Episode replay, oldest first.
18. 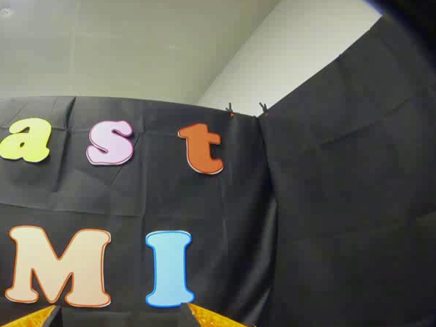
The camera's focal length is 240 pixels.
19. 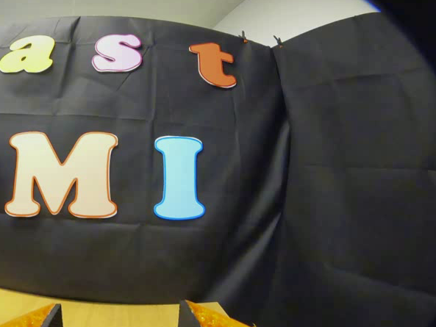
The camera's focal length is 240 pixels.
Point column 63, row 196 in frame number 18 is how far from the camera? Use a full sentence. Relative to the camera, point column 63, row 196 in frame number 18 sits at a depth of 70.3 cm.
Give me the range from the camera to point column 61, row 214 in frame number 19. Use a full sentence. The camera sees point column 61, row 214 in frame number 19 at a depth of 58.8 cm.
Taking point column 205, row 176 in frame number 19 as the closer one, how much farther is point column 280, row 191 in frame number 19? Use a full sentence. The range offset of point column 280, row 191 in frame number 19 beyond point column 205, row 176 in frame number 19 is 15.2 cm.
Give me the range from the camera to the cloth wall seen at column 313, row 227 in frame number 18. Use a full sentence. Judging by eye, the cloth wall seen at column 313, row 227 in frame number 18 is 86.7 cm from the camera.
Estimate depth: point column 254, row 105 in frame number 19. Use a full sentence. Seen from the camera, point column 254, row 105 in frame number 19 lies at a depth of 103.1 cm.
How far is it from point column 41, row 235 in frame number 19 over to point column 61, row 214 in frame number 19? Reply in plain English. Straight-line distance, point column 41, row 235 in frame number 19 to point column 61, row 214 in frame number 19: 10.6 cm.
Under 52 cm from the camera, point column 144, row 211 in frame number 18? No
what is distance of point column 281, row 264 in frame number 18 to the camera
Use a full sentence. Measured from the camera, point column 281, row 264 in frame number 18 is 92.4 cm away.
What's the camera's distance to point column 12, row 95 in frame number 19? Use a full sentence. The camera's distance to point column 12, row 95 in frame number 19 comes out to 58.3 cm.
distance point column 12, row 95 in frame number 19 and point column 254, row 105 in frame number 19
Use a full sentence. The vector from point column 12, row 95 in frame number 19 to point column 254, row 105 in frame number 19 has a length of 97.5 cm.
